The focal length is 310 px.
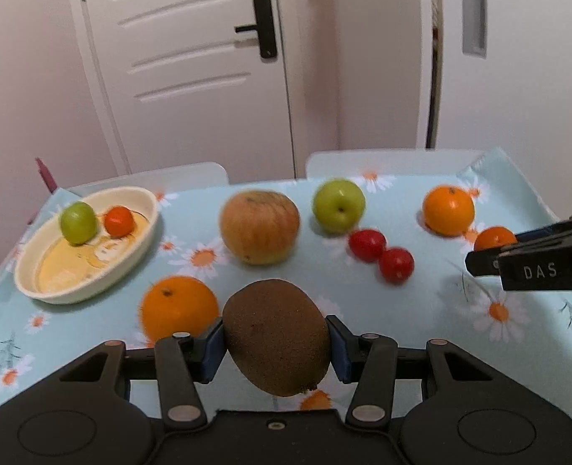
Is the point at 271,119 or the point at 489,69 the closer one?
the point at 489,69

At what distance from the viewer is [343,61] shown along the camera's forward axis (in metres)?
0.92

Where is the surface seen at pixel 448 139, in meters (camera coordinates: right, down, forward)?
(0.264, -0.154, 0.445)

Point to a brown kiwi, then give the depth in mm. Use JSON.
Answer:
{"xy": [276, 334], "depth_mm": 120}

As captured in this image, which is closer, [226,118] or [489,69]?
[489,69]

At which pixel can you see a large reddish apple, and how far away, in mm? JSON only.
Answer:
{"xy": [259, 226], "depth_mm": 253}

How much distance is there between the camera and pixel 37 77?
2.375ft

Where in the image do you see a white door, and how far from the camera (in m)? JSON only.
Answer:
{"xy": [197, 58], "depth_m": 1.044}

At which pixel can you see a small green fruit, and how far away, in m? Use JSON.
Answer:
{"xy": [78, 222], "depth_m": 0.321}

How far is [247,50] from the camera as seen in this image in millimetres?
1038

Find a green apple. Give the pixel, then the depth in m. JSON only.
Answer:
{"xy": [339, 204], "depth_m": 0.294}

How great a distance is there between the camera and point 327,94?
115.3 centimetres

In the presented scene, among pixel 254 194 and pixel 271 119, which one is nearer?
pixel 254 194

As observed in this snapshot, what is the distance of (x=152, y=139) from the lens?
1.24 m

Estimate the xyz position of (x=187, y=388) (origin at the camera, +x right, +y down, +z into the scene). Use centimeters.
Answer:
(-2.5, 3.9, 6.8)

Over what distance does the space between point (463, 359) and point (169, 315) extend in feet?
0.59

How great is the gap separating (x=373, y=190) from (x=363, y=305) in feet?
0.59

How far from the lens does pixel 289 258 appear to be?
11.64 inches

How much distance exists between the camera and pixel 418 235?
30.9 centimetres

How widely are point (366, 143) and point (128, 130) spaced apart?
1019 millimetres

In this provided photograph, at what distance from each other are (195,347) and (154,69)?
1282mm

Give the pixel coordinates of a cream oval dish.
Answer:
(50, 287)

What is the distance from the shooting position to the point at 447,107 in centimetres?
41.2
